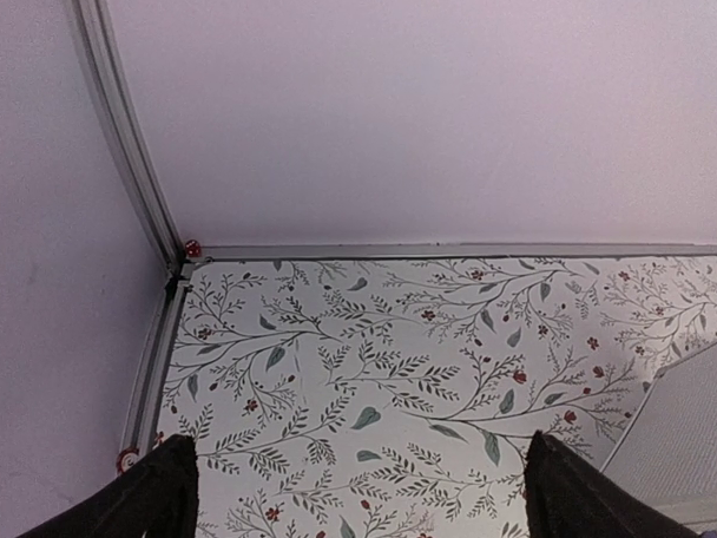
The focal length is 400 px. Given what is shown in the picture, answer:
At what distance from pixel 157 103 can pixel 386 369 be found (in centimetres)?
38.0

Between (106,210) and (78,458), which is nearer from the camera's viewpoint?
(78,458)

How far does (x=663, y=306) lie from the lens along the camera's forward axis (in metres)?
0.465

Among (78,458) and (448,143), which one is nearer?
(78,458)

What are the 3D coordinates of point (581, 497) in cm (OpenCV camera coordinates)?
(4.5, 4.7, 6.4)

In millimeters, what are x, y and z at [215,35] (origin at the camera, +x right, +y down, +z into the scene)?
(-138, -223, 325)

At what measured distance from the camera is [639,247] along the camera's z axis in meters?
0.539

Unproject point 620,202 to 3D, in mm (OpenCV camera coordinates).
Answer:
(381, -95, 493)

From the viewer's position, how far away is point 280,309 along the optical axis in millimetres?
460

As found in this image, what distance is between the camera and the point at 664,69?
13.11 inches

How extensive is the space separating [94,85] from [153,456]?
39.6 cm

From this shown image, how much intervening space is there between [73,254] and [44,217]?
56mm

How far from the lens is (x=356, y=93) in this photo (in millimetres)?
383

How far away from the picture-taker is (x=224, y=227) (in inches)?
20.41

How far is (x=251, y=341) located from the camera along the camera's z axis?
1.417 ft

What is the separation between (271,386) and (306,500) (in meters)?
0.124

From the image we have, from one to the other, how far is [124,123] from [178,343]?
0.837 ft

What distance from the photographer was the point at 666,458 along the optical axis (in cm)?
22.5

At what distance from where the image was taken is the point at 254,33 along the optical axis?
1.072 ft

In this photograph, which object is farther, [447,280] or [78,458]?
[447,280]

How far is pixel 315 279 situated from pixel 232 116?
0.709ft
